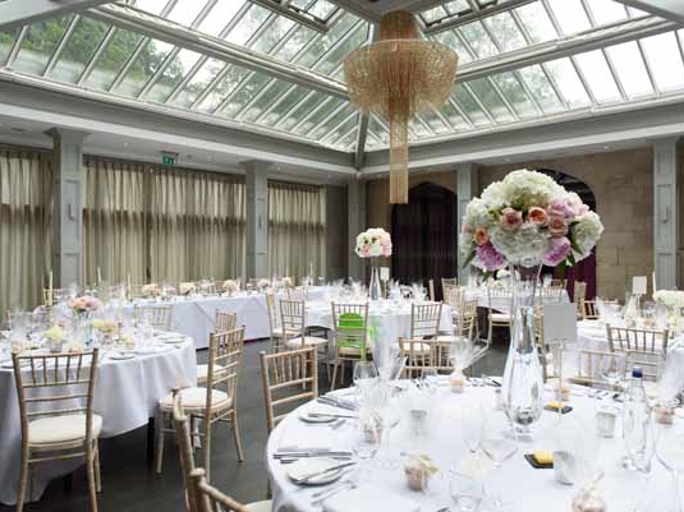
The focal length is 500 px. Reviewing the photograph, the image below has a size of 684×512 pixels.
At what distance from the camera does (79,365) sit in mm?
3225

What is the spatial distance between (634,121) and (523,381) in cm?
921

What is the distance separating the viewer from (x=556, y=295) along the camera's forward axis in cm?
875

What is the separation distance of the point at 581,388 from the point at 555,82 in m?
8.07

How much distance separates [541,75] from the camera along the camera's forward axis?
9303 millimetres

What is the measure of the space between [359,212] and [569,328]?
12164 millimetres

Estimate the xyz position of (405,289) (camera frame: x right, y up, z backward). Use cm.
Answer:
(108, -56, -846)

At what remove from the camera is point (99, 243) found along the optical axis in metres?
10.7

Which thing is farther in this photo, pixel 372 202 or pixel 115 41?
pixel 372 202

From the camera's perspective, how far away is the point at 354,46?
9.22m

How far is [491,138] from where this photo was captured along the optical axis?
36.8 feet

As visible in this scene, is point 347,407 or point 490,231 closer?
point 490,231

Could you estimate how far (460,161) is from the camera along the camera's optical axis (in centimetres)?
1186

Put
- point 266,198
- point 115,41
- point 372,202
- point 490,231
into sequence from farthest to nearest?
1. point 372,202
2. point 266,198
3. point 115,41
4. point 490,231

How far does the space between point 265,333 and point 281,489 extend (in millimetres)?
7849

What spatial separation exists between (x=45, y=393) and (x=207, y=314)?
192 inches

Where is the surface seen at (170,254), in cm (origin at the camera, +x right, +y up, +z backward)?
(-396, 3, -1177)

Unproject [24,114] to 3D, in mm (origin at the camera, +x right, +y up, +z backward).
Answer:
(-4971, 2227, -8045)

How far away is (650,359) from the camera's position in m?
3.99

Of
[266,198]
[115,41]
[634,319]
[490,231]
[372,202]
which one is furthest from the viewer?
[372,202]

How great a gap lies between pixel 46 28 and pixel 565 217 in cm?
792

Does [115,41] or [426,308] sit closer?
[426,308]

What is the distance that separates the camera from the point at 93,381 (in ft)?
10.5
